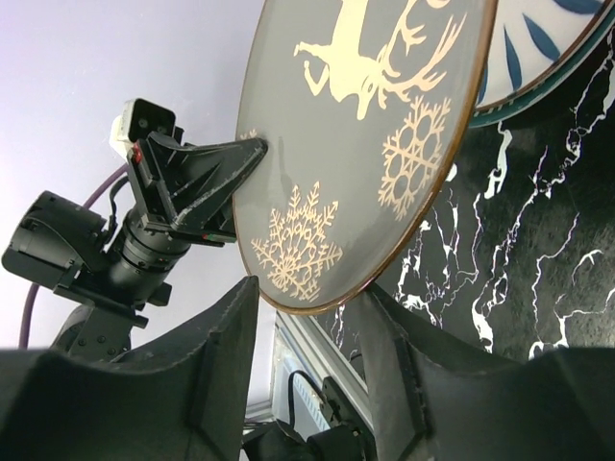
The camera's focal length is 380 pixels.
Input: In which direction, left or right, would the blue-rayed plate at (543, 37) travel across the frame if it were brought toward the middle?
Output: left
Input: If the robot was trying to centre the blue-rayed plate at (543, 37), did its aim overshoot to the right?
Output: no
